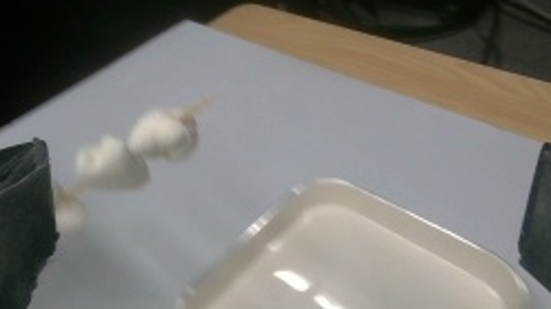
Along the viewing direction, how far away is the shallow cream-coloured rectangular metal tray, in m?
The depth is 0.276 m.
Range to the soft white marshmallow at (112,167), in m?
That's 0.183 m.
How wide do my fingers need to spread to hold the soft white marshmallow at (112,167), in m?
0.025 m wide.
